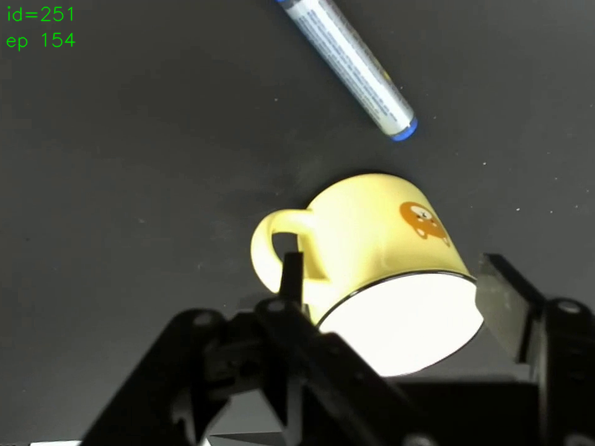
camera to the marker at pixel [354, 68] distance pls 22.3 cm.
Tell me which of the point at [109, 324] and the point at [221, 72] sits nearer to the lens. The point at [221, 72].
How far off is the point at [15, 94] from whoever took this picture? 21.6 cm.
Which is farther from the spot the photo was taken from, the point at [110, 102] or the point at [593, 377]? The point at [110, 102].
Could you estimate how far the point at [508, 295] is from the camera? 14.1 cm.
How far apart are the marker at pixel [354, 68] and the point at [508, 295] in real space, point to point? 13.5 cm.
